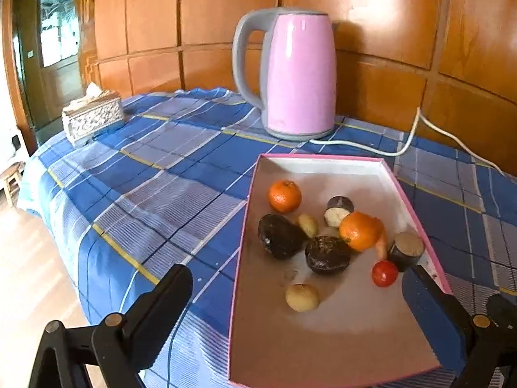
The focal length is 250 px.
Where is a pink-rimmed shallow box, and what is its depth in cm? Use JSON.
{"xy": [254, 193], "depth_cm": 30.5}
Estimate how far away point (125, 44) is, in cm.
77.0
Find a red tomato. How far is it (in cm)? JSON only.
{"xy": [385, 273], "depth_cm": 21.4}
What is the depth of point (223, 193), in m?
0.33
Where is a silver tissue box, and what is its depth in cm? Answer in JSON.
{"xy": [93, 113], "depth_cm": 45.2}
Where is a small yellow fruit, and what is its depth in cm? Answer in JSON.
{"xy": [303, 296], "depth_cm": 19.2}
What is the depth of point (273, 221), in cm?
24.5
